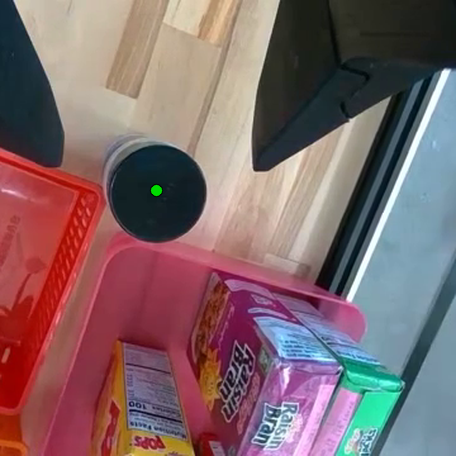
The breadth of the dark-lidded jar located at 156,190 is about 4.6 centimeters.
